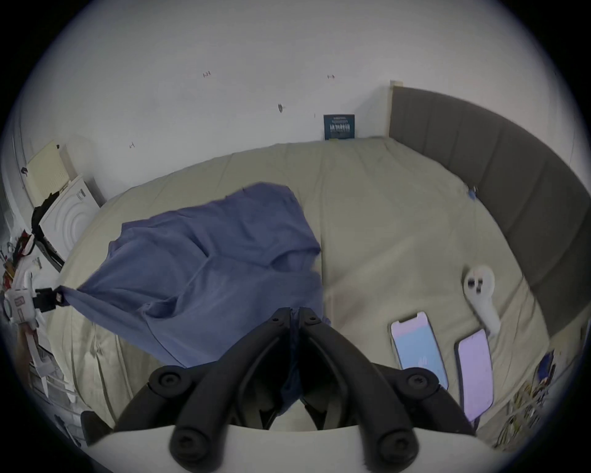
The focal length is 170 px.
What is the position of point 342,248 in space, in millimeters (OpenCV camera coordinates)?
(85, 23, 313)

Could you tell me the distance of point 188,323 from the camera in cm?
19.1

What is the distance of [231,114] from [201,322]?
0.954 metres

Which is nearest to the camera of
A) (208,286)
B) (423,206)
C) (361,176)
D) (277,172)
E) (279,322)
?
(279,322)

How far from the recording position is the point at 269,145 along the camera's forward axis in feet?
2.912

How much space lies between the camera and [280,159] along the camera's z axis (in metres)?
0.637

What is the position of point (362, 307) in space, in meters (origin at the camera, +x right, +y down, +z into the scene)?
(0.101, 0.108, 0.238)

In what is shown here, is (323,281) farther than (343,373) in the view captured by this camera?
Yes

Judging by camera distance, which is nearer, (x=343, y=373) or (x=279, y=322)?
(x=343, y=373)

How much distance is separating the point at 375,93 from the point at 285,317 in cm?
111.5

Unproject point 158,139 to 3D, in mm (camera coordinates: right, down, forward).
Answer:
(-830, -587, 730)

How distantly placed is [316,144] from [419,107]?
1.673 ft

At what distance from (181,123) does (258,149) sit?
1.630 ft

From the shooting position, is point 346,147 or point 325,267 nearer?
point 325,267

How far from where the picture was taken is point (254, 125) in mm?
798

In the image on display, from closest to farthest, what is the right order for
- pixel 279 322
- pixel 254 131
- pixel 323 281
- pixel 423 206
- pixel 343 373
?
pixel 343 373 → pixel 279 322 → pixel 323 281 → pixel 423 206 → pixel 254 131

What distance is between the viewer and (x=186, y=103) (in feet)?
2.077

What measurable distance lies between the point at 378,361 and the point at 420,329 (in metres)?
0.083

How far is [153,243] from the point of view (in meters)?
0.280

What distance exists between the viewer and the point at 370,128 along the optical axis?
838 millimetres

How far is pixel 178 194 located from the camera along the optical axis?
564 mm

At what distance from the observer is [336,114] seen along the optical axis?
0.783 meters

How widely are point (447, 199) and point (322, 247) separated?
38.6 cm
